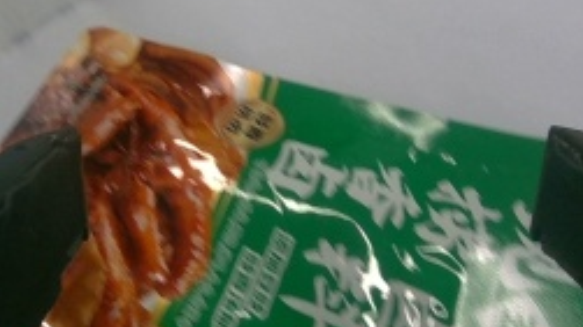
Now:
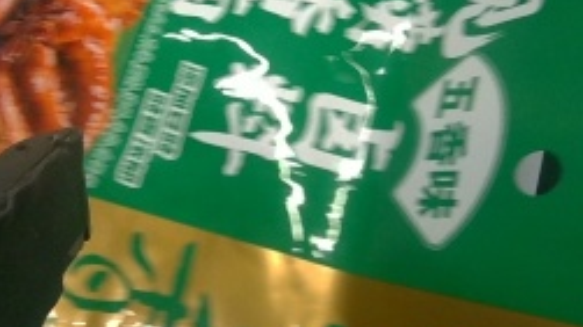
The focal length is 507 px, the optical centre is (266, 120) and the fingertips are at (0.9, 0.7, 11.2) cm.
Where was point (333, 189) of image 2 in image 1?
out of view
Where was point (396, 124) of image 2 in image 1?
[457, 323]
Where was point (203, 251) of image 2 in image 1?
out of view
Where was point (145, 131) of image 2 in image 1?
[238, 286]
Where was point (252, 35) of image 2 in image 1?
[337, 217]
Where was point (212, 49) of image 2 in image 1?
[301, 222]
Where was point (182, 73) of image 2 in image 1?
[275, 238]
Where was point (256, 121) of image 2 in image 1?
[339, 297]
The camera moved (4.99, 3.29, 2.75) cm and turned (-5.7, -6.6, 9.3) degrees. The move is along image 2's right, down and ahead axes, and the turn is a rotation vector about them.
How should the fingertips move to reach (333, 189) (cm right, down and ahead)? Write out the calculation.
Match in image 1: out of view, so can't triangulate
Depth ≈ 11.6 cm
Right of the camera = (x - centre x) · depth / focal length = (333 - 266) · 11.6 / 507 = 1.5 cm
Down from the camera = (y - centre y) · depth / focal length = (189 - 120) · 11.6 / 507 = 1.6 cm
Offset = (right, down, depth) - fingertips = (1.5, 1.6, 11.6) - (0.9, 0.7, 11.2) = (0.6, 0.9, 0.4) cm
If I closed now, would that point be between the fingertips? maybe
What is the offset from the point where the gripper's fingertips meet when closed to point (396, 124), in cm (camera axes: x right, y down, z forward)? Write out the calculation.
Match in image 1: (457, 323)
Lens distortion: small
Without the rotation = (457, 323) rotated by (5.7, 6.6, -9.3) degrees = (547, 238)
Shift in x = 547 - 396 = 151 px
Pixels from centre = 547 - 266 = 281 px
Depth = (focal length · move right - pixels from centre · move ahead) / shift = (507 · 4.99 - 281 · 2.75) / 151 = (2529.93 - 772.75) / 151 = 1757.18 / 151 = 11.6 cm
Right of the camera = (x - centre x) · depth / focal length = (396 - 266) · 11.6 / 507 = 3.0 cm
Down from the camera = (y - centre y) · depth / focal length = (124 - 120) · 11.6 / 507 = 0.1 cm
Offset = (right, down, depth) - fingertips = (3.0, 0.1, 11.6) - (0.9, 0.7, 11.2) = (2.1, -0.6, 0.4) cm
If I closed now, would that point be between the fingertips? maybe
